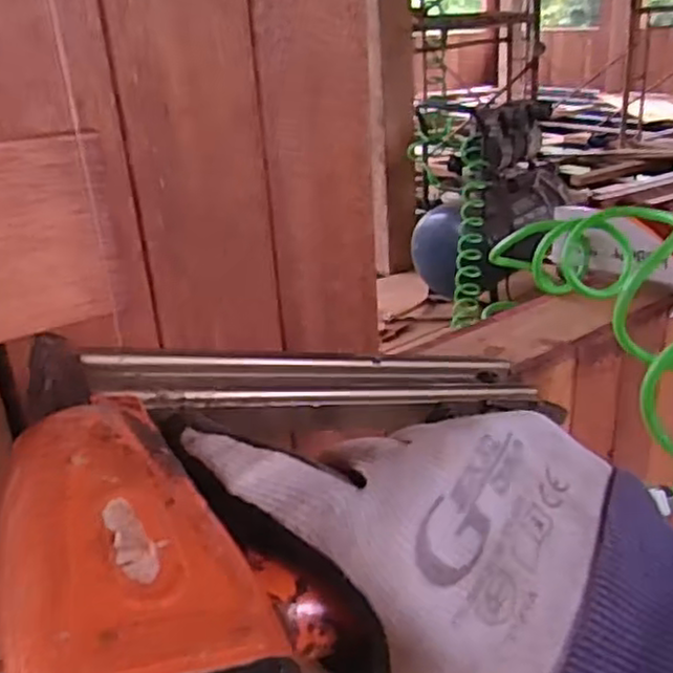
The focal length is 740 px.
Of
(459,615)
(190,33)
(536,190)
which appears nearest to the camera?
(459,615)

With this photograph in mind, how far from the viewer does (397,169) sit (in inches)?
98.25

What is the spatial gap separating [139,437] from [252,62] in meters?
0.204

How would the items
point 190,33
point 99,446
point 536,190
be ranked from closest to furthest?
point 99,446 < point 190,33 < point 536,190

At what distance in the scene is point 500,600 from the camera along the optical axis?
17.7cm

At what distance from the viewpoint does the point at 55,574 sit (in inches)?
6.26

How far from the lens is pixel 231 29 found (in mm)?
333

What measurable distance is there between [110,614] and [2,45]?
0.223 metres

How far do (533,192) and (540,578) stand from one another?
2387 mm

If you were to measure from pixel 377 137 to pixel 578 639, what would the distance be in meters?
2.432

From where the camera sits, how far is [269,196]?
36.8 cm

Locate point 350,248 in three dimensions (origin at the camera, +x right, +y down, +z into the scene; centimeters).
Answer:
(0.8, -4.8, 41.0)

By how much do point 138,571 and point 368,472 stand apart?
0.217 ft

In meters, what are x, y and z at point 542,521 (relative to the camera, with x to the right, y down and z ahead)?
(0.053, 0.048, 0.189)

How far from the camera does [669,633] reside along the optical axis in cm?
18.0

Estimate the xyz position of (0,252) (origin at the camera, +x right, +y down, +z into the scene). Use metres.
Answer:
(-0.110, -0.028, 0.252)

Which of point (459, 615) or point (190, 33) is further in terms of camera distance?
point (190, 33)

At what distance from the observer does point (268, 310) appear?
38.6 cm

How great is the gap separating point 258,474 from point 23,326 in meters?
0.112

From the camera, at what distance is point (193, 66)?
12.88 inches

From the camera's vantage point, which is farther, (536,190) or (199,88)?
(536,190)

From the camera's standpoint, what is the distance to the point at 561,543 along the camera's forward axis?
18.8 cm

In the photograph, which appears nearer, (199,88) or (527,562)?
(527,562)
